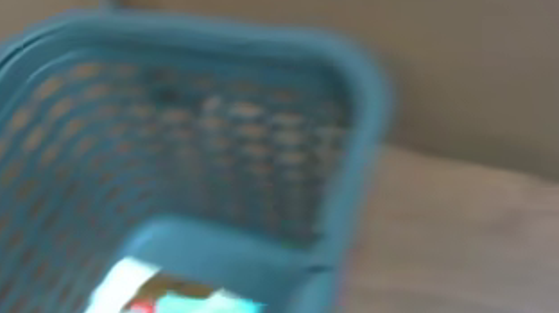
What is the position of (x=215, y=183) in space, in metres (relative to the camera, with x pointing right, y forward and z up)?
(-0.060, 0.547, -0.025)

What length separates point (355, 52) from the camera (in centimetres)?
37.7

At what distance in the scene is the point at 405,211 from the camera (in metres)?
0.634

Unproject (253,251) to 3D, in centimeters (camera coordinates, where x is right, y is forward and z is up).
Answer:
(-2.7, 58.7, -9.6)

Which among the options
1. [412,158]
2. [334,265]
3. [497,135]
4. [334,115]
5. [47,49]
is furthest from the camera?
[412,158]

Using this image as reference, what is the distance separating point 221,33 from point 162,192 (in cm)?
23.6

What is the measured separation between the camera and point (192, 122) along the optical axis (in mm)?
492

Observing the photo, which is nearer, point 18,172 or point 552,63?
point 18,172

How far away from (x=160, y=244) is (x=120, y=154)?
0.114 metres

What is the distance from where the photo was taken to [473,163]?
2.175 ft

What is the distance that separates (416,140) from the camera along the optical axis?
0.683 metres

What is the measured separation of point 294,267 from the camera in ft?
1.869

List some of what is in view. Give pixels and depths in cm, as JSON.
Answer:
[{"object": "basket", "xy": [215, 52], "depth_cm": 41.9}]

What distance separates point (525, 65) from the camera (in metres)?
0.552

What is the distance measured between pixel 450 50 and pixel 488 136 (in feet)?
0.397

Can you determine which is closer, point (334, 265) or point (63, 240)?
point (334, 265)

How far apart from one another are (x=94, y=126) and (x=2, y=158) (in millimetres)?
95

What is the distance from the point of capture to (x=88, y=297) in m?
0.561
